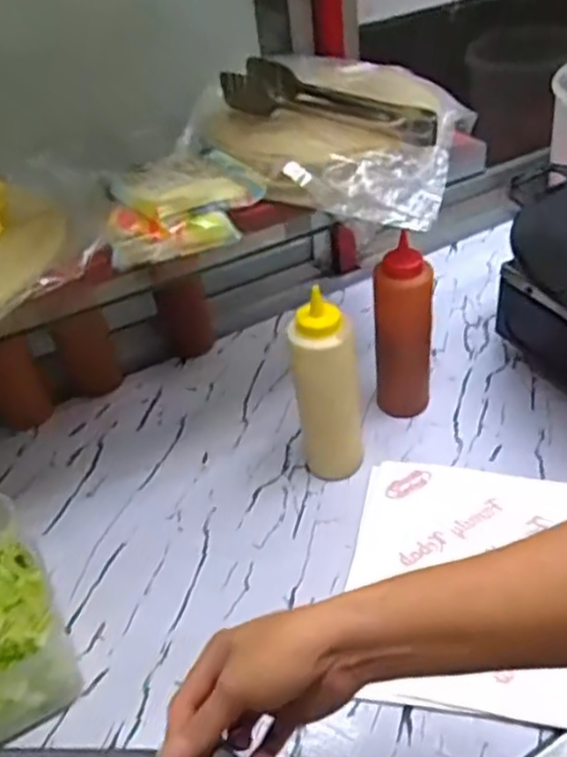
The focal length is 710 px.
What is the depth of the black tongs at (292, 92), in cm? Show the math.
Endpoints: (218, 79), (437, 127)
Actual size ≈ 20.1 cm
Size in the image = sqrt((437 - 218)^2 + (127 - 79)^2) = 224 px
Depth = focal length * actual size / size in the image = 710 * 20.1 / 224 = 63.7 cm
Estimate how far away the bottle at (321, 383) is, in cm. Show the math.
Endpoints: (313, 285), (339, 480)
Actual size ≈ 19.0 cm
Size in the image = sqrt((339 - 313)^2 + (480 - 285)^2) = 197 px
Depth = focal length * actual size / size in the image = 710 * 19.0 / 197 = 68.5 cm
